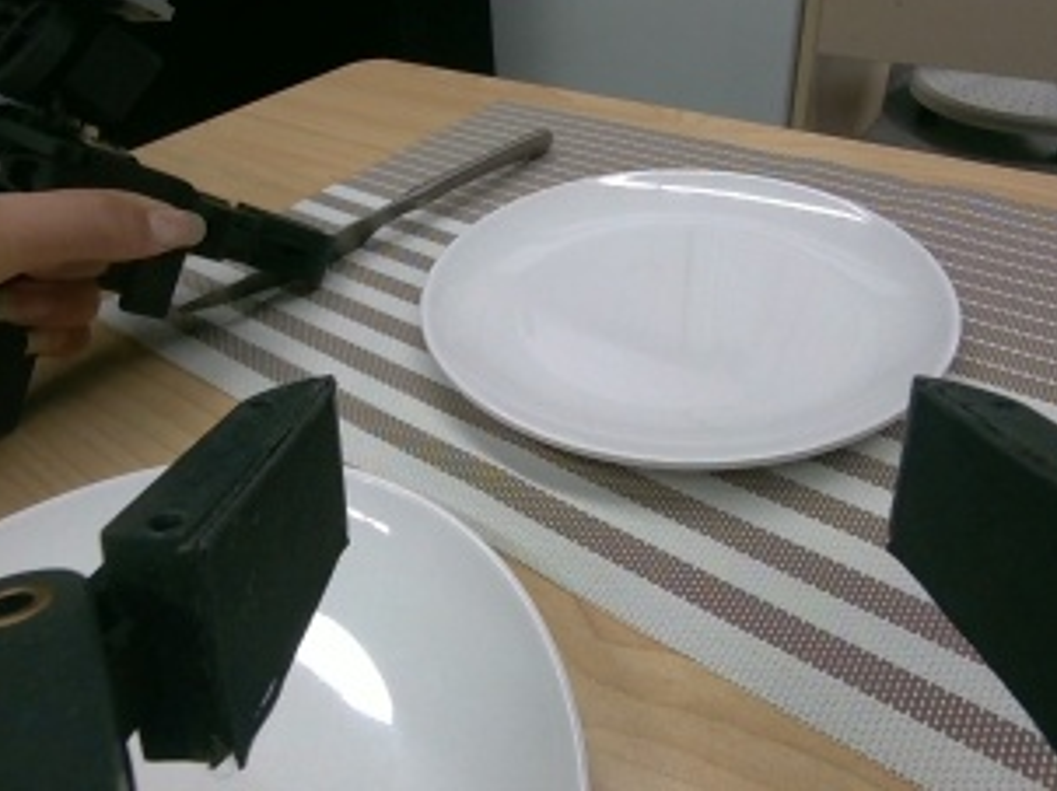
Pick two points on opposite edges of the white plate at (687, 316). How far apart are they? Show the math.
True size ~ 19.2 cm
Opposite edges: (425, 320), (957, 320)
Size in the image = 957 - 425 = 532 px
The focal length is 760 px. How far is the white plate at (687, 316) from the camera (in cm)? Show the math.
Distance from the camera = focal length * true size / size in the image = 760 * 19.2 / 532 = 27.4 cm
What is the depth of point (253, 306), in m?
0.340
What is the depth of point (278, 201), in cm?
42.2
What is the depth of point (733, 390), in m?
0.267
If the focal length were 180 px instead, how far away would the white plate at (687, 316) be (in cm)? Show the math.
Distance from the camera = focal length * true size / size in the image = 180 * 19.2 / 532 = 6.5 cm
